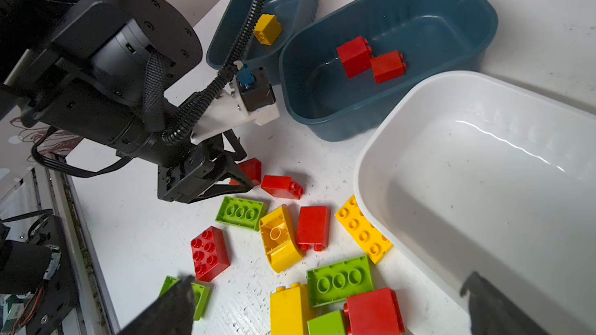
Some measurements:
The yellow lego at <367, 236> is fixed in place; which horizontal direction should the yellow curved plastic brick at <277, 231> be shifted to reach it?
right
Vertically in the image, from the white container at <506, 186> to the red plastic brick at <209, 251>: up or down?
down
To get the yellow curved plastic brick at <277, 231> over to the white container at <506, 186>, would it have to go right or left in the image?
right
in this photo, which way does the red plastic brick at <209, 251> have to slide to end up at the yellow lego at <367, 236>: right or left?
right
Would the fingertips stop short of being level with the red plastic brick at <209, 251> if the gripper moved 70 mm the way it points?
Yes
